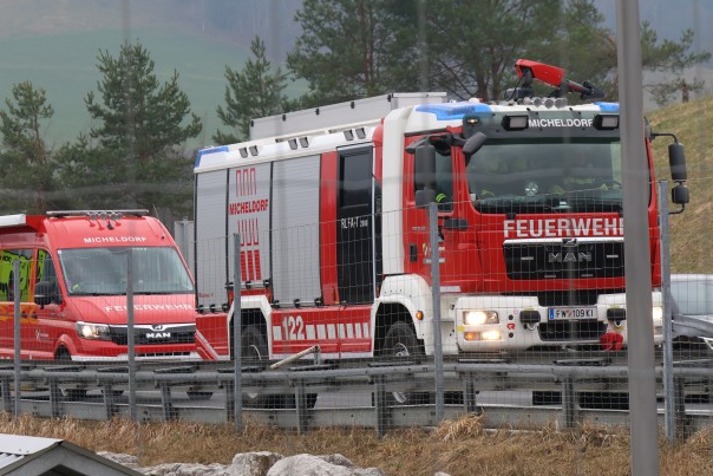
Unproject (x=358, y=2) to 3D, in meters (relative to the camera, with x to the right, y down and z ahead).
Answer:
(0.01, -1.87, 25.28)

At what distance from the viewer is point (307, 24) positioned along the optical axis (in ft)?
80.1

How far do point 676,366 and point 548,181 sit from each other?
7.39 m

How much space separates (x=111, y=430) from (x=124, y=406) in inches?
25.9

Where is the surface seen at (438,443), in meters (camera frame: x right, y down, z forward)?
(0.47, 1.17, 18.00)

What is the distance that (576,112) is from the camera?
2556 centimetres

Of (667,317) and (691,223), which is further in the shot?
(691,223)

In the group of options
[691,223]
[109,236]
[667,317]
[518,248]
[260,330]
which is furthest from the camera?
[691,223]

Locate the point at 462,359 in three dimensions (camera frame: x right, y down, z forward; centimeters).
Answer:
(68, 78, 2028)

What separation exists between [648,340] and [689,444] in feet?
18.9

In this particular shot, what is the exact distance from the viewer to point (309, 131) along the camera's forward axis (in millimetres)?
29017

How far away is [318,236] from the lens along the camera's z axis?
2569 cm

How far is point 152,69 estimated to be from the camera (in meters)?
15.4

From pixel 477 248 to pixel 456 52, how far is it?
5.81 m

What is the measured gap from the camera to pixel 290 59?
24.2 m

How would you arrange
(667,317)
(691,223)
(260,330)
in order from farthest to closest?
1. (691,223)
2. (260,330)
3. (667,317)

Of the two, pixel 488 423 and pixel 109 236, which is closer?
pixel 488 423

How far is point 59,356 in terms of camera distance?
31.4 m

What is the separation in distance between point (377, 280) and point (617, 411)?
792 cm

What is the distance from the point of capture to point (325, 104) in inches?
1154

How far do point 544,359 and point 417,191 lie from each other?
16.3 feet

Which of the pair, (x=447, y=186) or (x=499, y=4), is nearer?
(x=447, y=186)

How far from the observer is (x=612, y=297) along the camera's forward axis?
21951mm
